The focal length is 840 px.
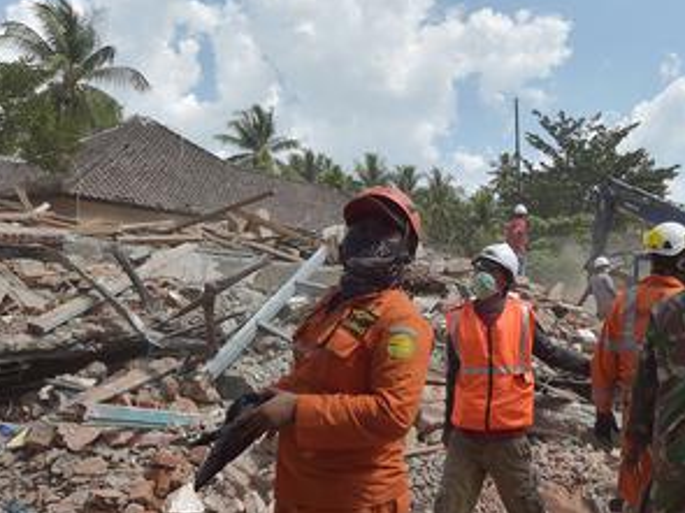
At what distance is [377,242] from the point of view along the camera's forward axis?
2.59 metres

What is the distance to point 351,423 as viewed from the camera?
90.7 inches

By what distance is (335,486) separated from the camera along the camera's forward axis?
2.42 meters

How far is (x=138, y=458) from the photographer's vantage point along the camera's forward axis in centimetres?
537

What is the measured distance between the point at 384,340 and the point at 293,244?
33.4 feet

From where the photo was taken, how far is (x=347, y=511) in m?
2.42

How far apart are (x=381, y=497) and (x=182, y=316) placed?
17.9ft

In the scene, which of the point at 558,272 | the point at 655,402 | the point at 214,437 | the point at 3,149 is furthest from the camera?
the point at 558,272

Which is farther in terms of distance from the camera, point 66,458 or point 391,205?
point 66,458

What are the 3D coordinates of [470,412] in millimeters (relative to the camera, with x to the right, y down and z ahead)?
(604, 733, 3887)

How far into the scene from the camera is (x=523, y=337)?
4.03 meters

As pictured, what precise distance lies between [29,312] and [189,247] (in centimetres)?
271

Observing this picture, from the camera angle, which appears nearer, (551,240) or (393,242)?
(393,242)

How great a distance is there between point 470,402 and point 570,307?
245 inches

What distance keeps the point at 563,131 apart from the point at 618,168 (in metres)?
2.66

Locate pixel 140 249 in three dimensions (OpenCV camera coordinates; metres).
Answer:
(-2.49, -0.08, 11.08)

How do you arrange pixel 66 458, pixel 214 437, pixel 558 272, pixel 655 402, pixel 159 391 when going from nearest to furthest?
pixel 214 437 → pixel 655 402 → pixel 66 458 → pixel 159 391 → pixel 558 272

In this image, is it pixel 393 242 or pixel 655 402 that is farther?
pixel 655 402

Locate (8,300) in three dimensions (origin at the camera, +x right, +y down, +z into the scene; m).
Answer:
(-3.15, 0.43, 8.58)

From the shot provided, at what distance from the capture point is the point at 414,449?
5537mm

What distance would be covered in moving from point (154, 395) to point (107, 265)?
4.36 meters

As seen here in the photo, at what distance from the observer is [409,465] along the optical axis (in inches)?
211

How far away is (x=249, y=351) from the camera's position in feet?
23.9
